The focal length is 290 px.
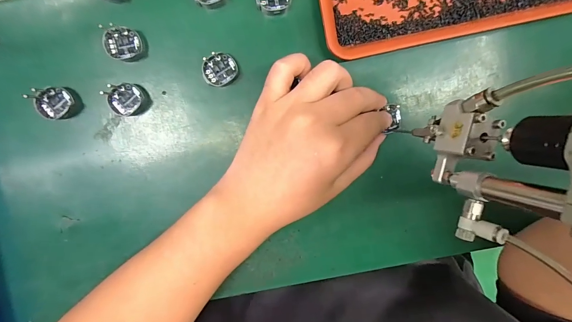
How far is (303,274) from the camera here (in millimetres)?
287

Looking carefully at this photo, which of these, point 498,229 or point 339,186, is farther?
point 339,186

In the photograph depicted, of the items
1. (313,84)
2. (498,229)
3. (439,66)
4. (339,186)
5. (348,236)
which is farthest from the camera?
(348,236)

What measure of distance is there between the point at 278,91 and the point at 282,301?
0.676ft

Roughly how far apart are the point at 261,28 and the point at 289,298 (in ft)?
0.836

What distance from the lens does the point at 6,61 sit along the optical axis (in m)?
0.248

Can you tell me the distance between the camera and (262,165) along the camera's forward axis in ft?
0.663

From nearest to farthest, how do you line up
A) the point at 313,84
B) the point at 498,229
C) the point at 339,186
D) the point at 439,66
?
the point at 498,229 < the point at 313,84 < the point at 339,186 < the point at 439,66

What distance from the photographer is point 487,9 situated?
24.3 cm

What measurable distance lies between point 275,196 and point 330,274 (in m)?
0.132

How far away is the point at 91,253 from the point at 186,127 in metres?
0.153

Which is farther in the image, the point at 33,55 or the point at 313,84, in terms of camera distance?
the point at 33,55

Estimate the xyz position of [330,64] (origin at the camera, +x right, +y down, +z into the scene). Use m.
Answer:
(0.031, -0.066, 0.202)

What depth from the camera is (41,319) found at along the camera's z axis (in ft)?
0.940

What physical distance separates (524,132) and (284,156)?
12.5cm

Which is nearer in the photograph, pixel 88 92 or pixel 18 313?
pixel 88 92

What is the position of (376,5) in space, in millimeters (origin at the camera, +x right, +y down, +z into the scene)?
(75, -128, 242)

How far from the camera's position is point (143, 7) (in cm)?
24.1

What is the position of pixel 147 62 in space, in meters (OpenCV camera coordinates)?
(-0.118, -0.084, 0.249)

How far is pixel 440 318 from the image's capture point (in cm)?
24.2

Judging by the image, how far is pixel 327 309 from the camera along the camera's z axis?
0.271 meters

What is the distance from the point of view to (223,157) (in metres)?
0.261

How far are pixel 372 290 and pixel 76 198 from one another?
295 millimetres
